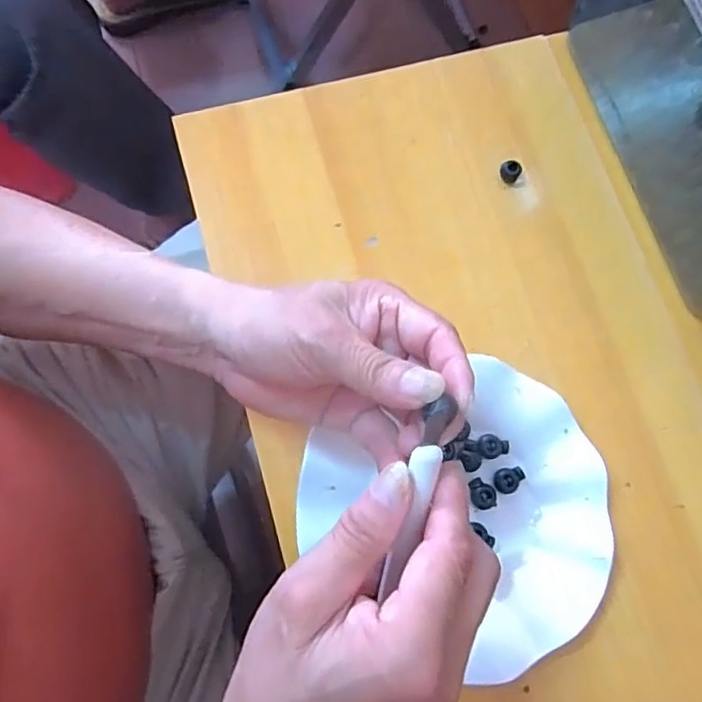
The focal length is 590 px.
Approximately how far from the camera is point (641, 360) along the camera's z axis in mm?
397

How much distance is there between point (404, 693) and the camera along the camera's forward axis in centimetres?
21.1

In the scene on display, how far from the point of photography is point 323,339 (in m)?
0.264

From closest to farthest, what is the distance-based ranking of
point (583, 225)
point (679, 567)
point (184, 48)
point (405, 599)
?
1. point (405, 599)
2. point (679, 567)
3. point (583, 225)
4. point (184, 48)

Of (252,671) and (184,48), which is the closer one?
(252,671)

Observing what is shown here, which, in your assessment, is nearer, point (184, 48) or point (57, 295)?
point (57, 295)

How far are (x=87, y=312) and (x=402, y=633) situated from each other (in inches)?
9.27

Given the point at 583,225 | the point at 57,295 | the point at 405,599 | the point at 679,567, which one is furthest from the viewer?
the point at 583,225

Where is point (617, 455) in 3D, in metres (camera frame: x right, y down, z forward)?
(0.178, 0.070, 0.385)

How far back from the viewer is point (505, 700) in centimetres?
35.1

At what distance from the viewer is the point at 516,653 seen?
0.337m

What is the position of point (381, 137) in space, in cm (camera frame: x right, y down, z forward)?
(2.3, -15.9, 42.7)

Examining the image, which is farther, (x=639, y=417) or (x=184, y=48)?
(x=184, y=48)

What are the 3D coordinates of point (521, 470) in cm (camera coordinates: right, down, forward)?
(10.8, 7.5, 36.8)

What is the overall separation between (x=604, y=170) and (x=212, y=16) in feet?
2.953

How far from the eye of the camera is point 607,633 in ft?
1.176

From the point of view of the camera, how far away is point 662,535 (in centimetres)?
37.2

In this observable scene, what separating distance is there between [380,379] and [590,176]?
27.3cm

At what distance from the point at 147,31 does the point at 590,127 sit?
3.007 feet

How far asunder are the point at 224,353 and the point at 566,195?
0.280 meters

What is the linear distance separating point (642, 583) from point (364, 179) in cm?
32.8

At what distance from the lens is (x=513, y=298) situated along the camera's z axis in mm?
407

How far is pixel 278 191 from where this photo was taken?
0.422 meters
